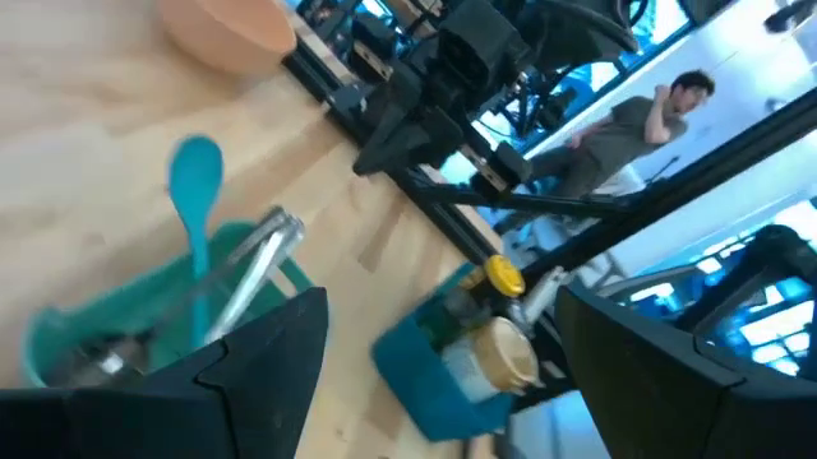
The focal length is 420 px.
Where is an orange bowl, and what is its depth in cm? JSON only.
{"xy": [234, 33], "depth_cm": 39.1}
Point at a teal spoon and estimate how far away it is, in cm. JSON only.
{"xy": [197, 165], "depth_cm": 27.0}
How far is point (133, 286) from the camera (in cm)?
22.9
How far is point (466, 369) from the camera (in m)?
0.35
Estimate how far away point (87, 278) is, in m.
0.25
